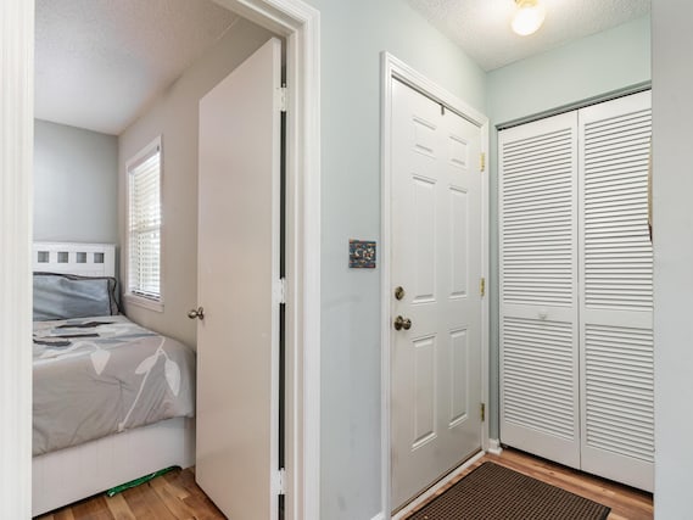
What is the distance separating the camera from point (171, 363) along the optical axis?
2247 mm

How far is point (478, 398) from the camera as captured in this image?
2.40 m

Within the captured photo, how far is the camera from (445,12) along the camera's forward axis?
193 centimetres

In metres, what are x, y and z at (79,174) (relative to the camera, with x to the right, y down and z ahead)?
(-2.75, -0.88, 3.91)

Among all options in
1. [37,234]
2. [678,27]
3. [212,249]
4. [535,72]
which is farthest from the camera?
[37,234]

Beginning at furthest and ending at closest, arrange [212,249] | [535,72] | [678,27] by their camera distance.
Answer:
1. [535,72]
2. [212,249]
3. [678,27]

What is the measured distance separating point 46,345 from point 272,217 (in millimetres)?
1803

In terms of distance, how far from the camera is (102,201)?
405cm

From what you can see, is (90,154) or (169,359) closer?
(169,359)

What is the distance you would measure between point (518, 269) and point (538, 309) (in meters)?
0.27

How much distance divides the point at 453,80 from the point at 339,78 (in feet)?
3.15

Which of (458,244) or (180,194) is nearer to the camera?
(458,244)

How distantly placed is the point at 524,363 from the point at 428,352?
78 cm

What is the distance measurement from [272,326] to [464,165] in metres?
1.54

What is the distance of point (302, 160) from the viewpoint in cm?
144

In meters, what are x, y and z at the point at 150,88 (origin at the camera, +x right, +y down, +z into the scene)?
(-1.54, -1.35, 2.97)

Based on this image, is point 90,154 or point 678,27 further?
point 90,154

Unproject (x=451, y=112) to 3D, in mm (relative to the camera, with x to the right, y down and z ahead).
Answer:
(610, -857, 2188)

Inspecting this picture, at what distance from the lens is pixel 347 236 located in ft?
5.23

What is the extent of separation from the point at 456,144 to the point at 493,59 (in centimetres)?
65

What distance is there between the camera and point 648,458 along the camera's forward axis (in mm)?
1923

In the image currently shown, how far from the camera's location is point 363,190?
1.66 m

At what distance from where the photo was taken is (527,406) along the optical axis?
92.3 inches
